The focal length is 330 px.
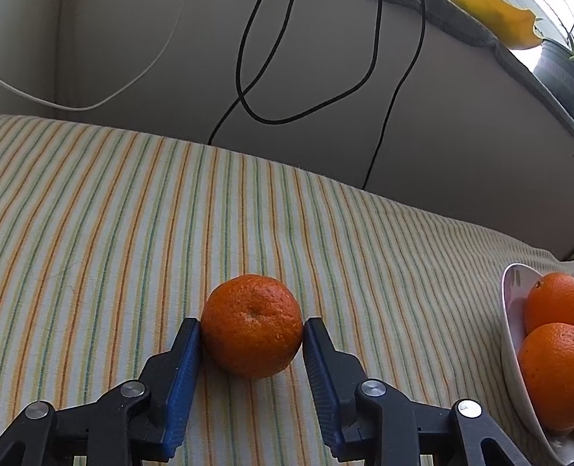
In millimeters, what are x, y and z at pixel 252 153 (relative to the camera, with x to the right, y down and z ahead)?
(-39, -91, 367)

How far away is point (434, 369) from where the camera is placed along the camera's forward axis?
15.8cm

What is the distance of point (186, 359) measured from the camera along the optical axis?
0.299 ft

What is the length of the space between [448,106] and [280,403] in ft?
1.27

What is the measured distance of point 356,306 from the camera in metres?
0.17

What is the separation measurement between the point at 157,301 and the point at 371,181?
0.37 m

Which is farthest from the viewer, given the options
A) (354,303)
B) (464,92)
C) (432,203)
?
(432,203)

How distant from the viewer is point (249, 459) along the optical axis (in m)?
0.10

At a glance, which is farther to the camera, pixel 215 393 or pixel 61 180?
pixel 61 180

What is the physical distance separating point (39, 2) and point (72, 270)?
26.6 centimetres

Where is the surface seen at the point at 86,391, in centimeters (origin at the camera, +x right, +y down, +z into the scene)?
(-7.0, 5.7, 9.1)

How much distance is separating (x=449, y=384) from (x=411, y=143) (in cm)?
31.9

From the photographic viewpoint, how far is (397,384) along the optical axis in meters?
0.14

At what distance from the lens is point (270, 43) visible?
276 millimetres

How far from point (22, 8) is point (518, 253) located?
1.815 feet

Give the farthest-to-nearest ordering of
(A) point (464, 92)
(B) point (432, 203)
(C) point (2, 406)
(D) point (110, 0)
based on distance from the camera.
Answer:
(B) point (432, 203) → (A) point (464, 92) → (D) point (110, 0) → (C) point (2, 406)

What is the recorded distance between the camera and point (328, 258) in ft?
0.60

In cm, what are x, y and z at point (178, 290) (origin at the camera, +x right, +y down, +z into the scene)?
(-4.6, 2.5, 13.4)

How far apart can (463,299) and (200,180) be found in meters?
0.20

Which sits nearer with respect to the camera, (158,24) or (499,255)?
(158,24)

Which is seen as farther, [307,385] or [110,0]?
[110,0]

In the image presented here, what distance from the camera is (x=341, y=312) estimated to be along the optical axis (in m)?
0.16

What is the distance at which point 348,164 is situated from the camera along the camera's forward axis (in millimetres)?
411
